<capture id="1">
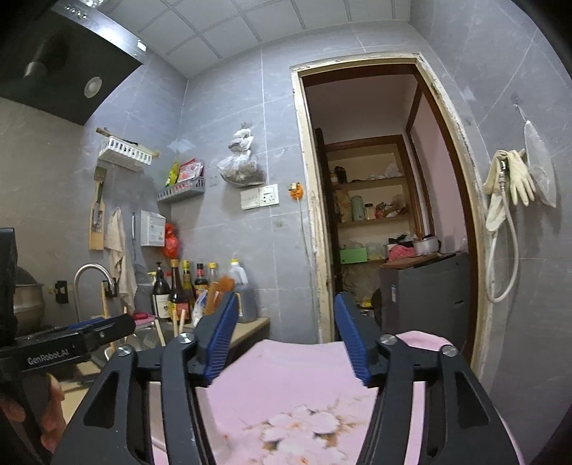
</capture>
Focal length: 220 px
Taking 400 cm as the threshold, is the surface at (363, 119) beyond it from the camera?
no
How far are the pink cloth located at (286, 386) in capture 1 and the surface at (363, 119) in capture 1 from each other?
Roughly 226.6 cm in a straight line.
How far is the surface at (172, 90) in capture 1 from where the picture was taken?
I'd say 106.0 cm.
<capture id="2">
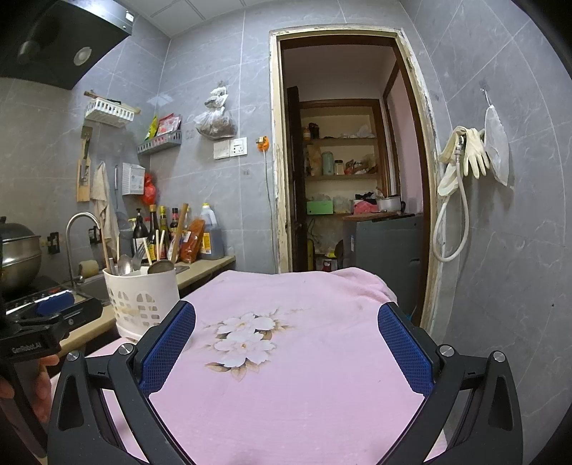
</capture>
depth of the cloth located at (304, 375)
It's about 23.8 cm away.
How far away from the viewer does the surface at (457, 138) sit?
About 59.3 cm.
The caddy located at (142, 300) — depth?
It's roughly 27.2 cm from the lens.
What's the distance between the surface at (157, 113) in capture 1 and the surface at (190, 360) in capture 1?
Close to 137.2 cm.
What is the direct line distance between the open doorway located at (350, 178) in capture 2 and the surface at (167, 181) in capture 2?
Around 172.3 cm, point to point.
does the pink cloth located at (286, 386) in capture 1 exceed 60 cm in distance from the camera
no
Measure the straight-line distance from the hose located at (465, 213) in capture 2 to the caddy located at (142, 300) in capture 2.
Somewhere around 102.0 cm.
